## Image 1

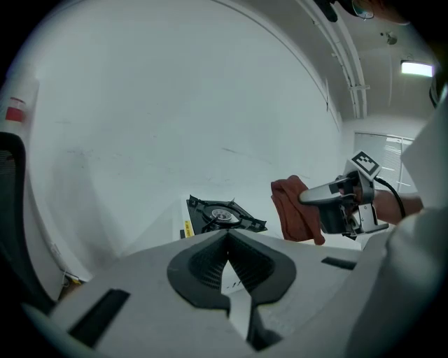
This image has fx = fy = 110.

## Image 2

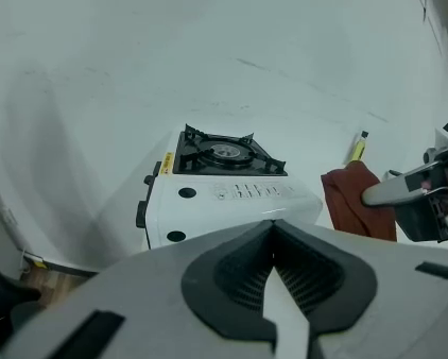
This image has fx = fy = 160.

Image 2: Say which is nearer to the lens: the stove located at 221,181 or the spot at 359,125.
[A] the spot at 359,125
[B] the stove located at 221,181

[B] the stove located at 221,181

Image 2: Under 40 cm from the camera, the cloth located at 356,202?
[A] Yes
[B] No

[A] Yes

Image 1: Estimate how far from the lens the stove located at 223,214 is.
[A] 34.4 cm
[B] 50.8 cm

[A] 34.4 cm

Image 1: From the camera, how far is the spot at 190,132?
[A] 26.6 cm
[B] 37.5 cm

[B] 37.5 cm

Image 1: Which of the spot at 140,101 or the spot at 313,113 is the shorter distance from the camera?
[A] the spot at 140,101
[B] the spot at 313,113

[A] the spot at 140,101

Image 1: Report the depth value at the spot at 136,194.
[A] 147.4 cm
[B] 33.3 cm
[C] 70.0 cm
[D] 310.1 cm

[B] 33.3 cm

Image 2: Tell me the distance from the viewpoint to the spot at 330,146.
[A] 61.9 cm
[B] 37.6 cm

[A] 61.9 cm

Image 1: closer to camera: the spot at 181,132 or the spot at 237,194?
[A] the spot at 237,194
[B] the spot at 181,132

[B] the spot at 181,132

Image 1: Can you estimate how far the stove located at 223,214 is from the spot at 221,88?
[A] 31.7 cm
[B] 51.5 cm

[B] 51.5 cm

